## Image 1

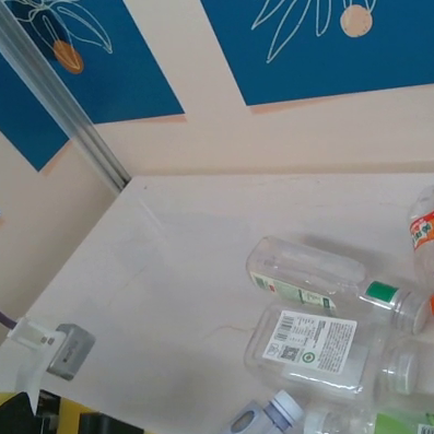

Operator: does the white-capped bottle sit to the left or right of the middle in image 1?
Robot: right
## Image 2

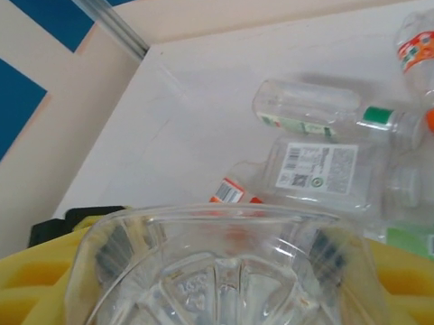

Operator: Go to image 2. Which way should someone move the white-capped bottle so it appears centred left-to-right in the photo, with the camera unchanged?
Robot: left
